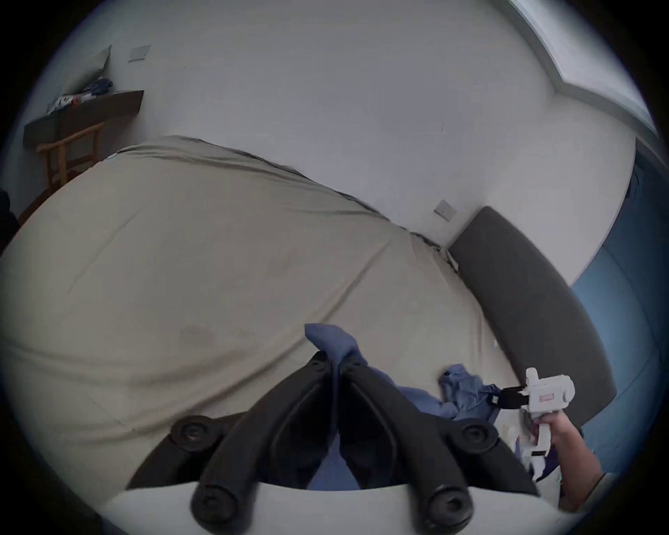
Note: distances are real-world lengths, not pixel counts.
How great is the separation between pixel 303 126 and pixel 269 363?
3.155ft

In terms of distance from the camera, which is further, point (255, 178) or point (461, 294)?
point (461, 294)

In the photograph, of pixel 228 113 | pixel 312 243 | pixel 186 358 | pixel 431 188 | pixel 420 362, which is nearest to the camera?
pixel 186 358

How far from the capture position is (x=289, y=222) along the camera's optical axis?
568 mm

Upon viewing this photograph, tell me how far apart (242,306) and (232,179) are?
1.691 feet

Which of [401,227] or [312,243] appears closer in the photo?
[312,243]

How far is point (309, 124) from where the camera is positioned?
77.4 centimetres

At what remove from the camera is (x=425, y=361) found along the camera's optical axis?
0.430 m

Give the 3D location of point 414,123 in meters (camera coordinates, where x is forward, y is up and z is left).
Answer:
(0.785, 0.742, -0.409)

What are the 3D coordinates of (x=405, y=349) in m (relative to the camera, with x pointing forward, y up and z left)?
(0.430, -0.193, -0.169)

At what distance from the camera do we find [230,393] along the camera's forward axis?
203 mm

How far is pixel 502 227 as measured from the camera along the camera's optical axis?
37.21 inches

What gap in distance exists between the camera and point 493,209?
1.038 m

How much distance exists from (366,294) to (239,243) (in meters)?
0.334

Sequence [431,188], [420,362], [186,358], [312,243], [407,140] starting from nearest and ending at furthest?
[186,358], [420,362], [312,243], [407,140], [431,188]

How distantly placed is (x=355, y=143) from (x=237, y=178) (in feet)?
1.941

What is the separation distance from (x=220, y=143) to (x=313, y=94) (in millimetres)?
515

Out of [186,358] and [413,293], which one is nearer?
[186,358]

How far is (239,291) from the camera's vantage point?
0.326 meters

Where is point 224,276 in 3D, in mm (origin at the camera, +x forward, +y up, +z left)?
(329, -14, 203)

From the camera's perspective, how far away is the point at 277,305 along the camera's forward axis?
34.8 centimetres

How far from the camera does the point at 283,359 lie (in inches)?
11.05

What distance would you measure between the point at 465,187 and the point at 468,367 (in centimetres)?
108.9
